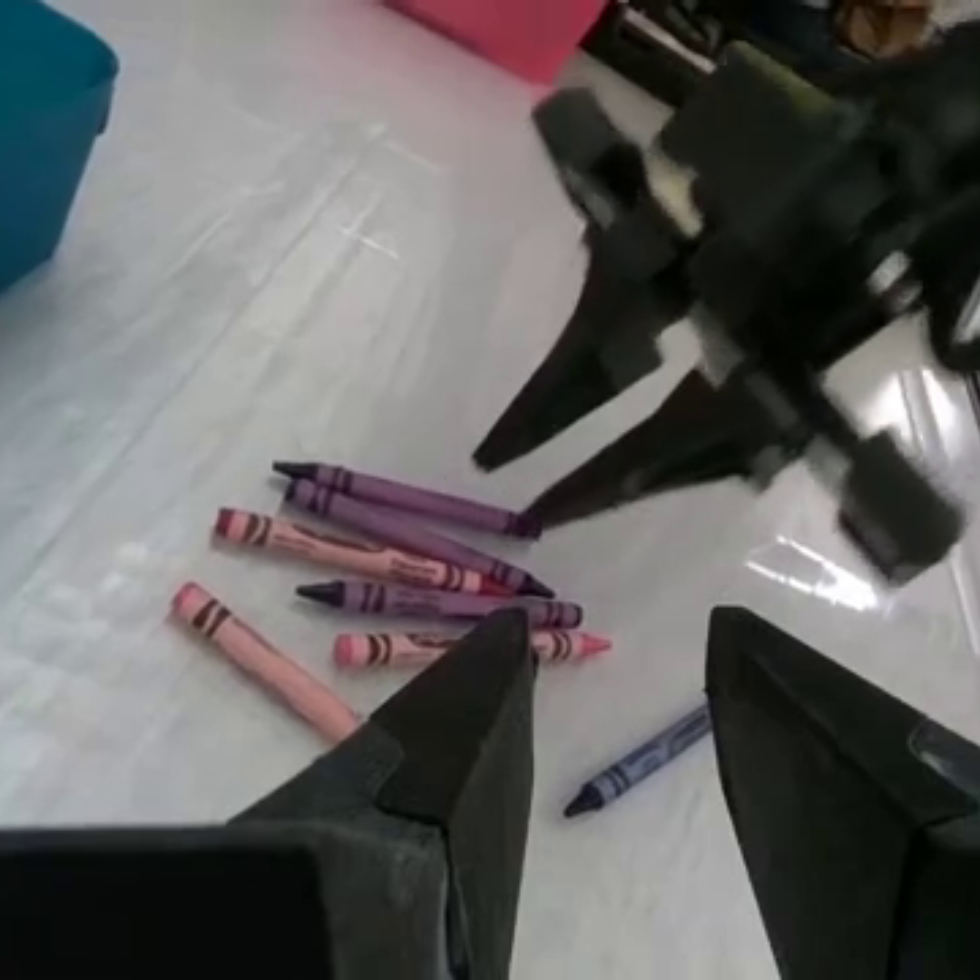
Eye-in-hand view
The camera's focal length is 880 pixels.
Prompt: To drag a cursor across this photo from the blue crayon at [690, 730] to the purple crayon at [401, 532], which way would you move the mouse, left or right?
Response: left

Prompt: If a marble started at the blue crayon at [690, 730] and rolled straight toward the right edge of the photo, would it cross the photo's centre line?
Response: no

